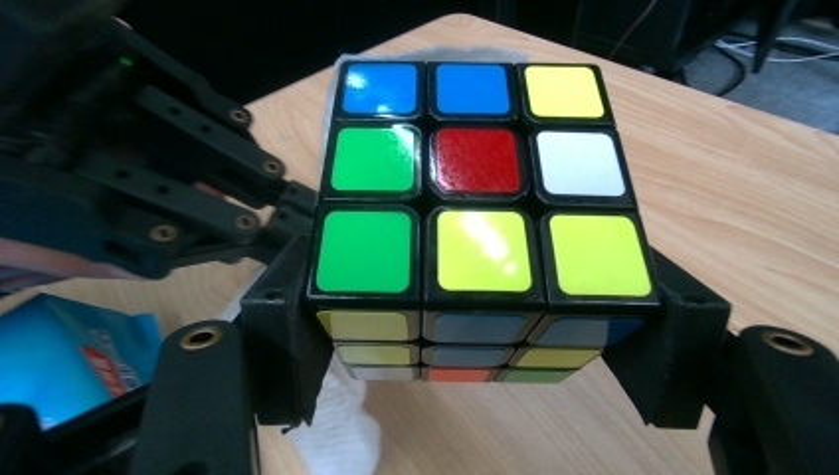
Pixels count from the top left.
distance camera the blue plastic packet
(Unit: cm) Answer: Maybe 16.4 cm.
